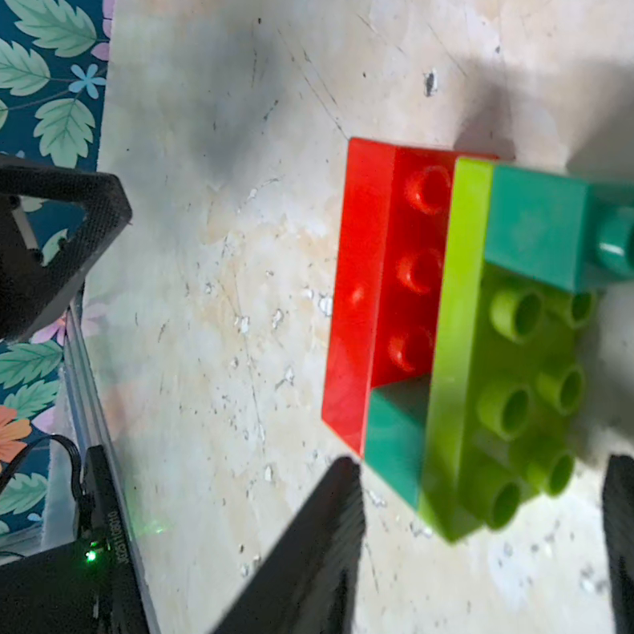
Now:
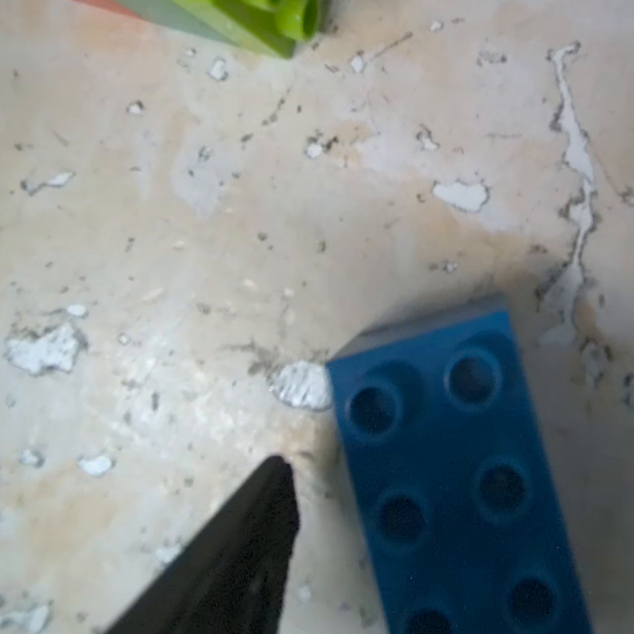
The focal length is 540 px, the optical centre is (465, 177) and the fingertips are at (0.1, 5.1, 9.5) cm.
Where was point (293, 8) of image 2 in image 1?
[540, 478]
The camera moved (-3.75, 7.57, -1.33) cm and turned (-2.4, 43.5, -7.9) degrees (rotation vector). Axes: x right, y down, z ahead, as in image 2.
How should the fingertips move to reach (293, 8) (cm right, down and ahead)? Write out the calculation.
Same point in image 1: (540, 478)
Lens distortion: small
Without the rotation = (540, 478) rotated by (2.4, -43.5, 7.9) degrees = (26, 495)
Shift in y = 495 - 8 = 487 px
Pixels from centre = 495 - 177 = 318 px
Depth = (focal length * move down - pixels from centre * move ahead) / shift = (540 * 7.57 - 318 * (-1.33)) / 487 = (4087.8 - (-422.94)) / 487 = 4510.74 / 487 = 9.3 cm
Right of the camera: about -3.0 cm
Down from the camera: about -2.7 cm
From the fingertips = (right, down, depth) - fingertips = (-3.0, -2.7, 9.3) - (0.1, 5.1, 9.5) = (-3.1, -7.8, -0.2) cm
Between the fingers? no
